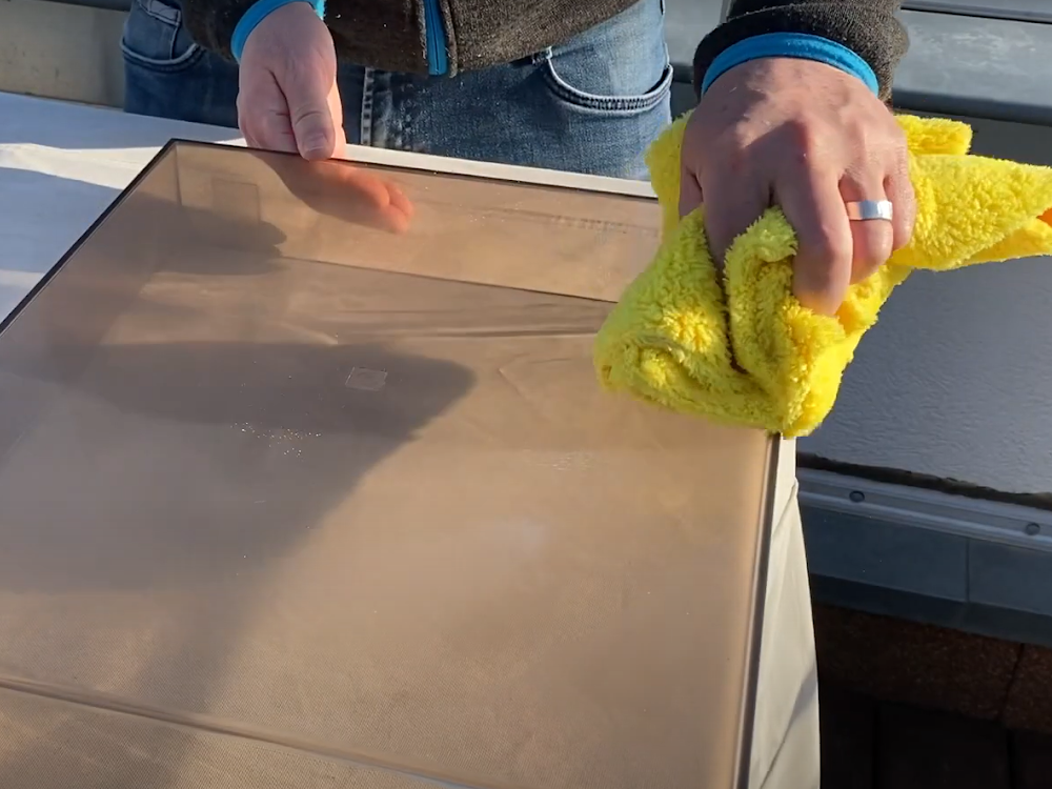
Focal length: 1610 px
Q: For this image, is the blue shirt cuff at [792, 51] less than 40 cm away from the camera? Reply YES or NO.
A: NO
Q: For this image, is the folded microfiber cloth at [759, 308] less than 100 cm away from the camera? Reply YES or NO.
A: YES
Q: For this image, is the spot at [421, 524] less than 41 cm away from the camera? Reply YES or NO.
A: NO
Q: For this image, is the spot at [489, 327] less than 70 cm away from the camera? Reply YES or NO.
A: NO
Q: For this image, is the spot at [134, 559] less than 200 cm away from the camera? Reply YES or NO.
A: YES
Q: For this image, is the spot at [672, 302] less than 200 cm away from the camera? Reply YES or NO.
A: YES
